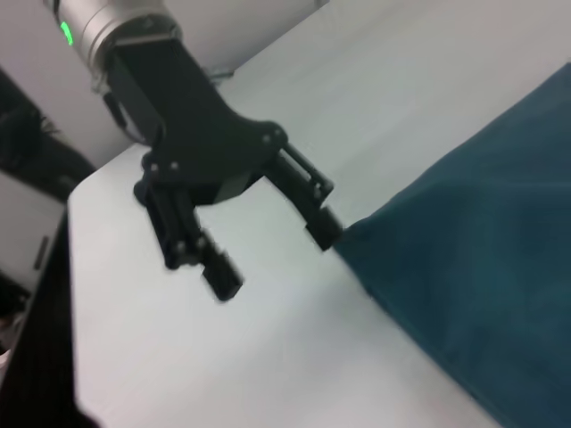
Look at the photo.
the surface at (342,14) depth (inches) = 28.0
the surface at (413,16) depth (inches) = 24.0
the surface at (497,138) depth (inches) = 16.1
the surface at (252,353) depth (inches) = 15.4
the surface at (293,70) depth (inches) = 26.5
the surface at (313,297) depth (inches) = 15.7
